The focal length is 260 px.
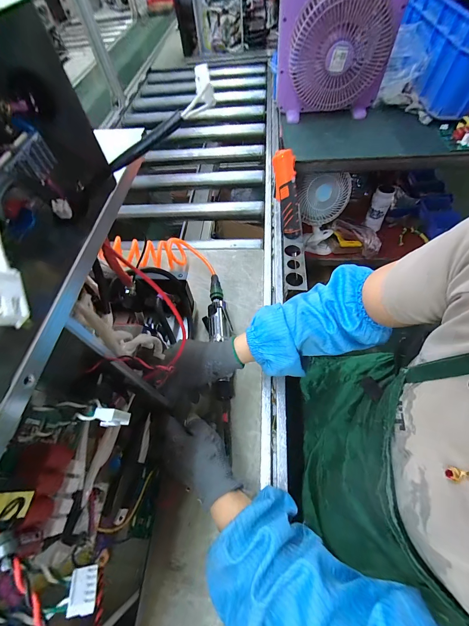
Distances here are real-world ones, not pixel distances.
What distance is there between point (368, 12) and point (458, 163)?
445mm

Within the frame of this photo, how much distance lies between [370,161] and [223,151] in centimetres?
45.9

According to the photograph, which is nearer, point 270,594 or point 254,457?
point 270,594

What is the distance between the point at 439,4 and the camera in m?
0.72

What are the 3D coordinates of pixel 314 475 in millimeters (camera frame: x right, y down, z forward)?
(146, 296, 481)

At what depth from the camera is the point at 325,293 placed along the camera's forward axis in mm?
341

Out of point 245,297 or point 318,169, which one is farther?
point 318,169

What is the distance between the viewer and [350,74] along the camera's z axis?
726 millimetres

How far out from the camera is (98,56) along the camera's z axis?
3.129 ft

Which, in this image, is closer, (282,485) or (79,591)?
(79,591)

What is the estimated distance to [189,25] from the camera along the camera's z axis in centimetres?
116.3

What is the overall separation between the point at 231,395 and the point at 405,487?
260 millimetres

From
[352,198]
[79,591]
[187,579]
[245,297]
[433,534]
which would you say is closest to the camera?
[79,591]

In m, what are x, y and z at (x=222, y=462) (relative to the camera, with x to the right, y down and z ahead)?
(-0.015, 0.184, 0.325)

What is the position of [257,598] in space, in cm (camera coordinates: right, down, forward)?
(2.0, 25.2, 23.2)

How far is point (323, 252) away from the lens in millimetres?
1087

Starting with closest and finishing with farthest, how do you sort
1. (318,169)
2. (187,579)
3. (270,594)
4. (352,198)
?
(270,594) < (187,579) < (318,169) < (352,198)

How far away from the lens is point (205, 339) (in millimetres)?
510

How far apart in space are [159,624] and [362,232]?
3.724 feet

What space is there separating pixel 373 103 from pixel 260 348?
3.163ft

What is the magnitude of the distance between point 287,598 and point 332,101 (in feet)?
3.54

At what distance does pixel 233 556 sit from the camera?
0.841ft

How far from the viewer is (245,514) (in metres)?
0.28
